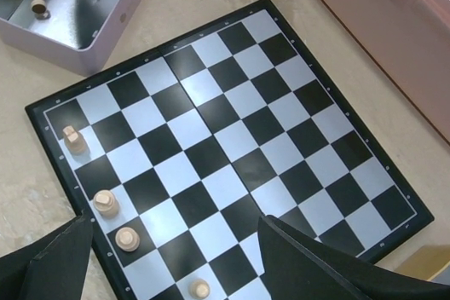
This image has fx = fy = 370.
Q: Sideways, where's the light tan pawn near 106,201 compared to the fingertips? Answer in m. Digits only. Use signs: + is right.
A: -0.058
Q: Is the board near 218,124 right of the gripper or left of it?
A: right
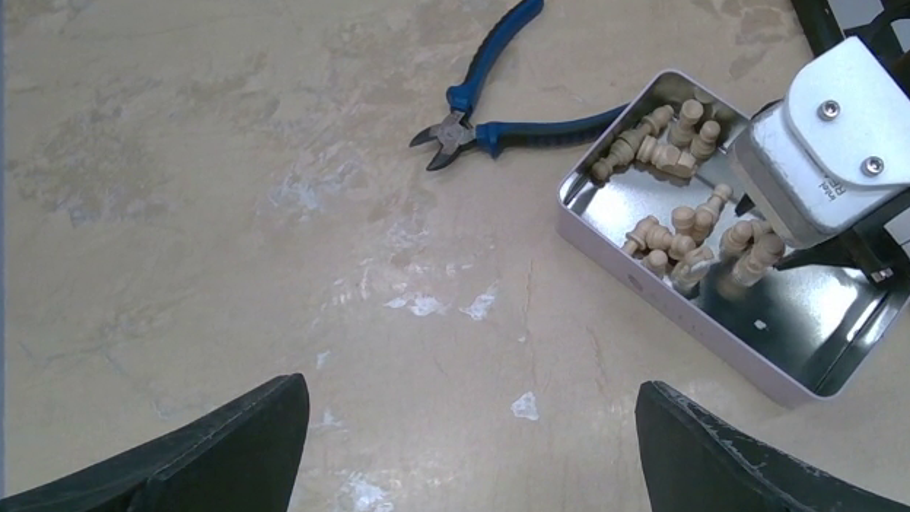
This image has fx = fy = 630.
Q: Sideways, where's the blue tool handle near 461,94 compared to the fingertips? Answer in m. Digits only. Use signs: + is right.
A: -0.021
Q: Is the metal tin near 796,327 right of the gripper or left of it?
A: right
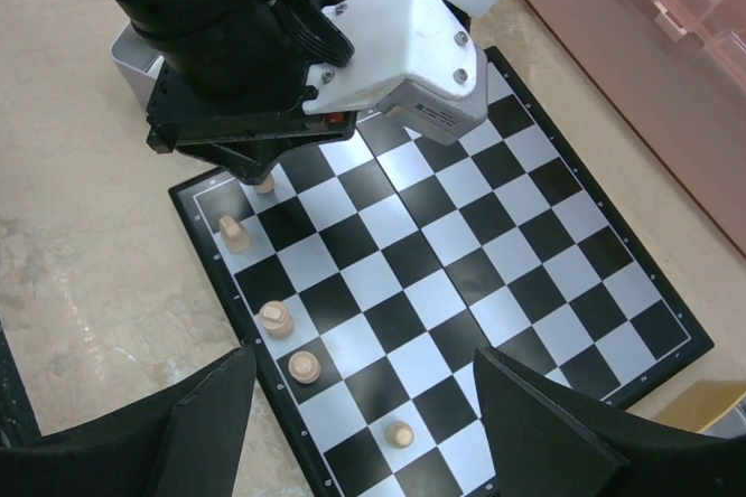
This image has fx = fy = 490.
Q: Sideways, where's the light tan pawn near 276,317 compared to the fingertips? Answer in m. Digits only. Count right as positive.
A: -0.055
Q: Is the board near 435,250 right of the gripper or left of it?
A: right
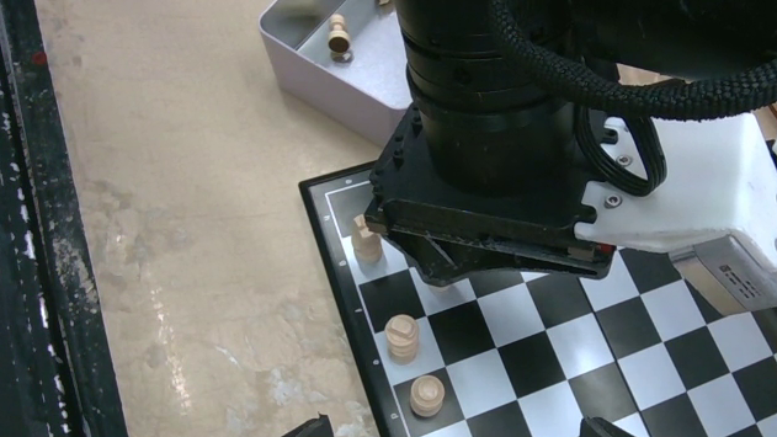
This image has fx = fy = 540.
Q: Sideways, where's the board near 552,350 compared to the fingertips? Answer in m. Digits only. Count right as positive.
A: 0.055
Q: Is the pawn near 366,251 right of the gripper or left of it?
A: left
